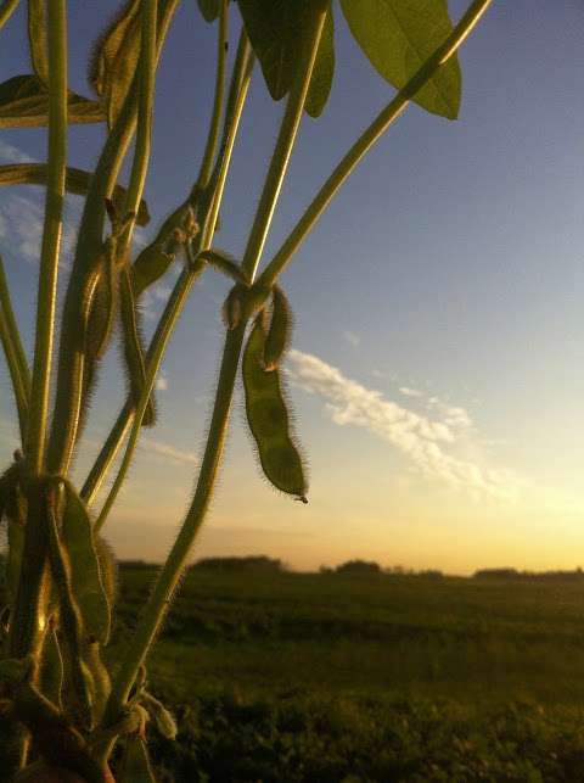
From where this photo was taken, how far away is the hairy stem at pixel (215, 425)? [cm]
Approx. 26.1cm.
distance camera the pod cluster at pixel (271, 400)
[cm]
Approx. 28.0cm.
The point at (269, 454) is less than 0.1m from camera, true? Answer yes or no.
No.
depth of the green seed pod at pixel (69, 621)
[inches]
Approx. 9.7in.
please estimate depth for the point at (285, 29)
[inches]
Approx. 10.9in.
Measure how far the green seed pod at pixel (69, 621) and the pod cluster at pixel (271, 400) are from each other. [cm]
Approx. 7.3cm.
